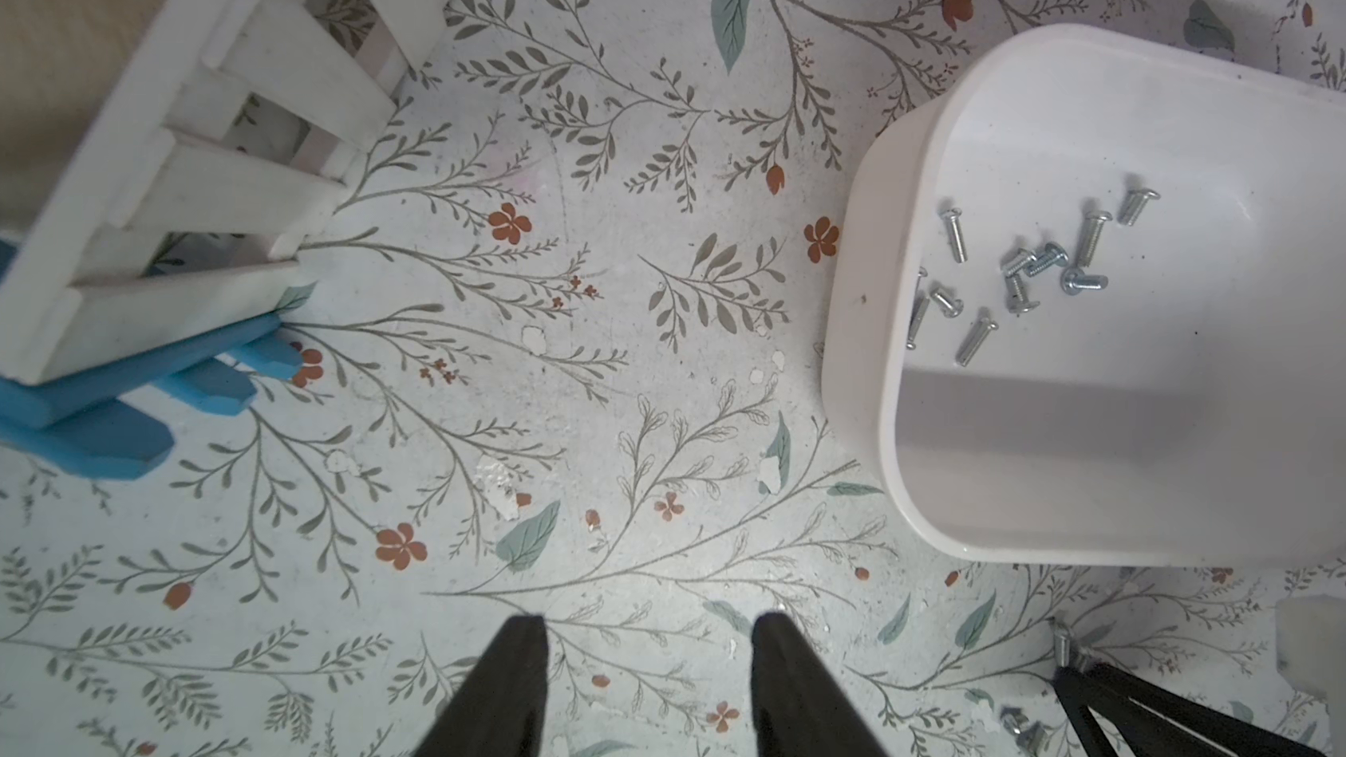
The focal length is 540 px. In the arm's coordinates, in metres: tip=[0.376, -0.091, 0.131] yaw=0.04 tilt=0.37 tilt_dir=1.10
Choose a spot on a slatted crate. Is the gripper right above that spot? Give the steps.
Slatted crate: at (202, 137)
Where the gripper would land: (603, 427)
Error right in the picture ≈ -0.083 m
Error up in the picture ≈ 0.086 m
Picture right, in the arm's axes = (cos(yaw), sin(yaw)) = (cos(0.04), sin(0.04)) = (0.999, 0.040)
Picture up, in the arm's axes = (-sin(yaw), cos(yaw)) = (-0.040, 0.999)
Move = error right × picture right + error up × picture up = -0.083 × (0.999, 0.040) + 0.086 × (-0.040, 0.999) = (-0.086, 0.083) m
Target = tip + move = (0.376, -0.091) + (-0.086, 0.083) = (0.290, -0.008) m
Length of the move = √((-0.086)² + 0.083²) = 0.120 m
Lined up (within 0.02 m)? 0.120 ≥ 0.02, so no
